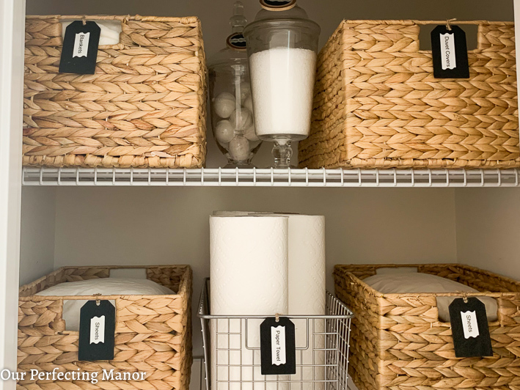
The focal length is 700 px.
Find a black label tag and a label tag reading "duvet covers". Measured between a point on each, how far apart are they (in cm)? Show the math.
Black label tag: at (97, 330), depth ≈ 103.5 cm
Label tag reading "duvet covers": at (449, 53), depth ≈ 108.8 cm
Difference in the image plane ≈ 68.0 cm
Depth difference = 108.8 - 103.5 = 5.3 cm
Distance = sqrt(difference in the image plane^2 + depth difference^2) = sqrt(68.0^2 + 5.3^2) = 68.2 cm
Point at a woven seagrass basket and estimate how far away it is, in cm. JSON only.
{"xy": [117, 97], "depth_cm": 106.6}
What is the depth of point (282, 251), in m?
1.092
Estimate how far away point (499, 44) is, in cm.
110.4
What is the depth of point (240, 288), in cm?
108.1
